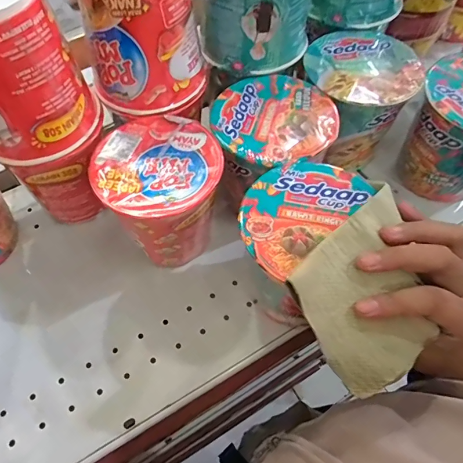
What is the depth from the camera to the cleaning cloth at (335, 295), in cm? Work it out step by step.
Opposite edges: (380, 182), (360, 397)
Physical size across the view ≈ 14.0 cm
Size in pixels = √((380 − 360)² + (397 − 182)²) = 216 px
Focal length ≈ 400 px
Distance from the camera = focal length × physical size / size in pixels = 400 × 14.0 / 216 = 25.9 cm
